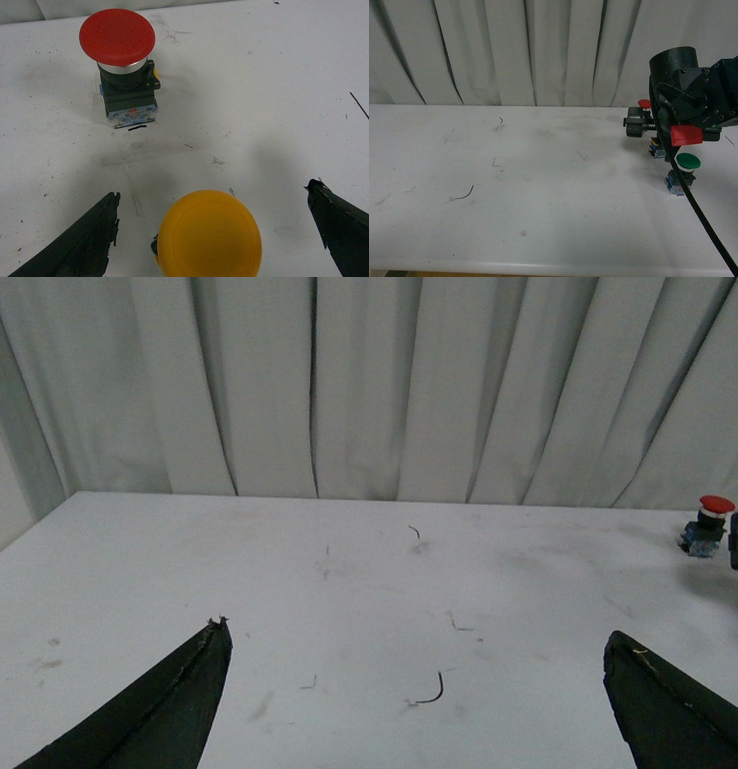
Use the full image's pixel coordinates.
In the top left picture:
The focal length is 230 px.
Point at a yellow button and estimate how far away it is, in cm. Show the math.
Location: (208, 234)
Edges: (159, 233), (259, 233)
Size in pixels = 259 - 159 = 100 px
Real size ≈ 3.8 cm
Depth = focal length × real size / size in pixels = 230 × 3.8 / 100 = 8.7 cm
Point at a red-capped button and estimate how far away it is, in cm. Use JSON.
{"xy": [116, 35], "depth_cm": 12.3}
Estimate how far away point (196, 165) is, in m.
0.175
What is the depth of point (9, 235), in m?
0.143
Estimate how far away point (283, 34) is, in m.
0.248
